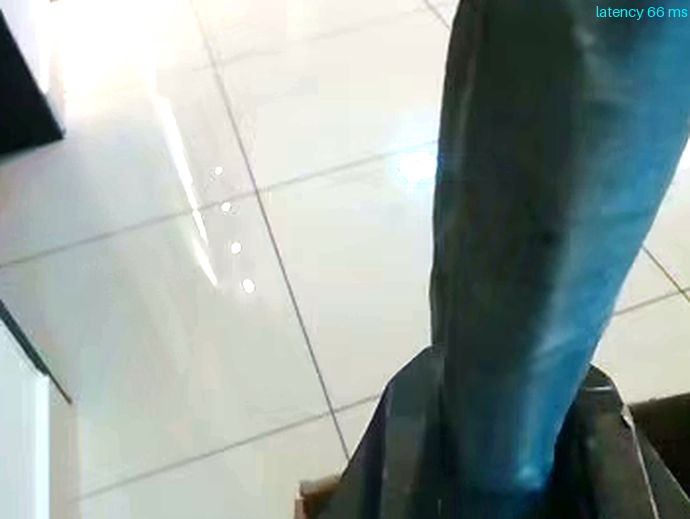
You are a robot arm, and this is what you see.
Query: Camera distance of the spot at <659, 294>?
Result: 102.9 cm
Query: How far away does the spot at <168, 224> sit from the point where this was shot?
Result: 129.6 cm
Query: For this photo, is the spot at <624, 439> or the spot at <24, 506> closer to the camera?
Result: the spot at <624, 439>
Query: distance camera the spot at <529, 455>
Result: 6.9 cm
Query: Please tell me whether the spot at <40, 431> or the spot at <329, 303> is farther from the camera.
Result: the spot at <329, 303>
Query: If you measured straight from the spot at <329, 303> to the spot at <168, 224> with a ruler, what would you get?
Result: 33.3 cm
